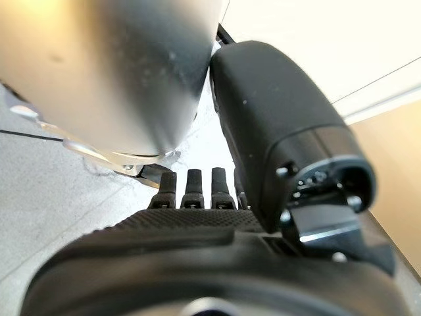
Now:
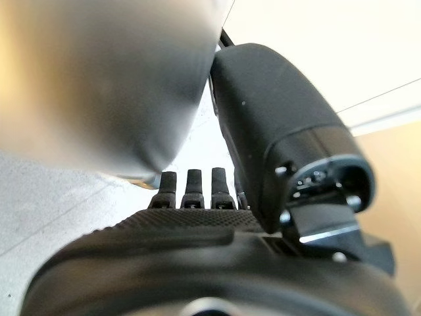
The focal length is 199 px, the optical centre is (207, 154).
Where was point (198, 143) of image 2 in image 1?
[206, 140]
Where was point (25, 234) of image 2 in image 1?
[45, 241]
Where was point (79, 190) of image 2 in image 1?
[94, 194]
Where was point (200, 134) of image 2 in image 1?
[207, 130]
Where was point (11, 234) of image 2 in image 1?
[32, 242]
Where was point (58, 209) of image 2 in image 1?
[76, 214]
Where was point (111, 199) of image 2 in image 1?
[125, 201]
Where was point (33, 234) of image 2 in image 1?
[53, 240]
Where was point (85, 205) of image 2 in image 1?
[101, 209]
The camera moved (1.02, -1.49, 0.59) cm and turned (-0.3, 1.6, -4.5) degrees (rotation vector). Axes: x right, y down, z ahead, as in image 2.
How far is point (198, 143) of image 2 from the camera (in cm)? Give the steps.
Same point in image 1: (206, 140)
Lens distortion: small
Corrected for the turn = (206, 140) rotated by (0.3, -1.6, 4.5) degrees = (202, 139)
Disparity in x = 202 - 198 = 4 px, too small to triangulate
Depth by eye ~ 58.5 cm
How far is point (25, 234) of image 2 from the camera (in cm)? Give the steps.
Same point in image 1: (45, 241)
Lens distortion: small
Corrected for the turn = (45, 241) rotated by (0.3, -1.6, 4.5) degrees = (29, 228)
Disparity in y = 228 - 234 = -6 px, too small to triangulate
Depth by eye ~ 52.3 cm
